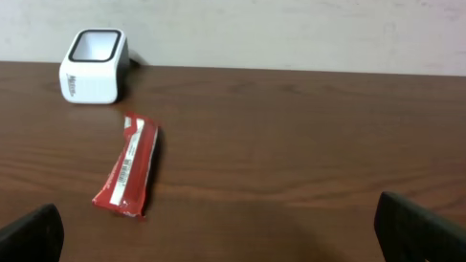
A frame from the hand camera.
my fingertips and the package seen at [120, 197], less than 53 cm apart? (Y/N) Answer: Y
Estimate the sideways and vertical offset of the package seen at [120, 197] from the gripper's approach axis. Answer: 8.6 cm left; 12.0 cm down
